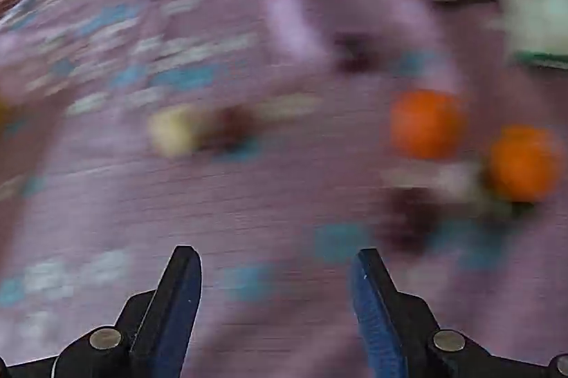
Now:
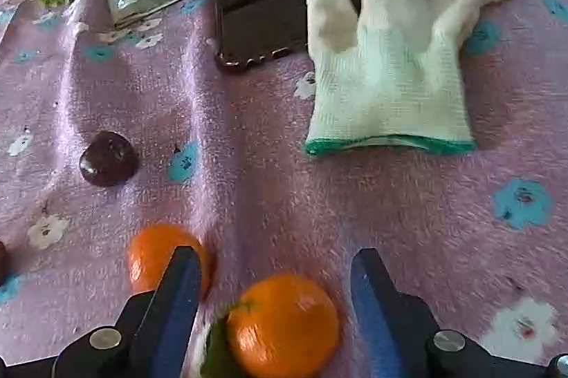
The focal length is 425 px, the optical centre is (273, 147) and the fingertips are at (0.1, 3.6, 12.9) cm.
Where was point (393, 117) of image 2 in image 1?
out of view
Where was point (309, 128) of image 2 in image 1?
[507, 49]
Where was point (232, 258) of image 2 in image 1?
[474, 126]
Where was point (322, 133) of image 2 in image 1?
[529, 49]
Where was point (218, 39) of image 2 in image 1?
out of view
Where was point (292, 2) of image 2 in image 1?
out of view
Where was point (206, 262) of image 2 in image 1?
[458, 128]
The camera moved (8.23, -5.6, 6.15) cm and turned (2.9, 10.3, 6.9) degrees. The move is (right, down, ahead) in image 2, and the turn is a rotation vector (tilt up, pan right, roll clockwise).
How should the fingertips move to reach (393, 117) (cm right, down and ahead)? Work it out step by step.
In image 1: out of view, so can't triangulate
Depth by eye ≈ 16.9 cm
Right of the camera ≈ 4.9 cm
Down from the camera ≈ -1.3 cm
Offset = (right, down, depth) - fingertips = (4.9, -1.3, 16.9) - (0.1, 3.6, 12.9) = (4.8, -4.9, 4.0) cm
Would the fingertips close on that exact spot? no
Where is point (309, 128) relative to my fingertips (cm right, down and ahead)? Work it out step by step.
In image 1: (507, 49)
Lens distortion: too large to triangulate
Depth by eye ≈ 20.3 cm
Right of the camera = (x - centre x) · depth / focal length = (309 - 273) · 20.3 / 425 = 1.7 cm
Down from the camera = (y - centre y) · depth / focal length = (128 - 147) · 20.3 / 425 = -0.9 cm
Offset = (right, down, depth) - fingertips = (1.7, -0.9, 20.3) - (0.1, 3.6, 12.9) = (1.6, -4.5, 7.4) cm
Would the fingertips close on that exact spot? no
